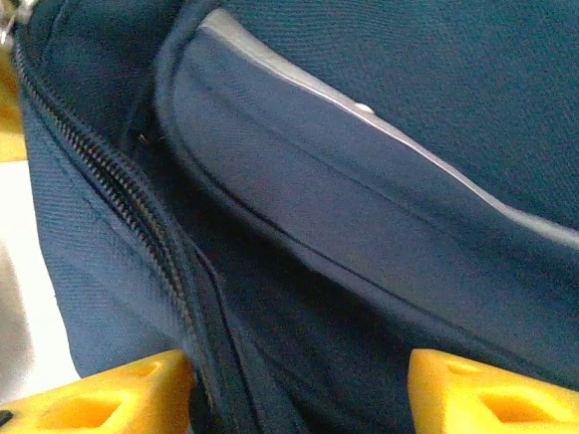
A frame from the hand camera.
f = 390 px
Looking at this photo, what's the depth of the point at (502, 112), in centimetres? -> Approximately 14.9cm
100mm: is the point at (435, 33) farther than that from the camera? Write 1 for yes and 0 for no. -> 1
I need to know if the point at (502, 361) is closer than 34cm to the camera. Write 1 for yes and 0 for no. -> 1
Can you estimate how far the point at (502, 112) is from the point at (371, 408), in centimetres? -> Approximately 12.2cm
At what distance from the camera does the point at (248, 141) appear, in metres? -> Approximately 0.152m
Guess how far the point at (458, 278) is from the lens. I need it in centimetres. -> Approximately 14.2cm
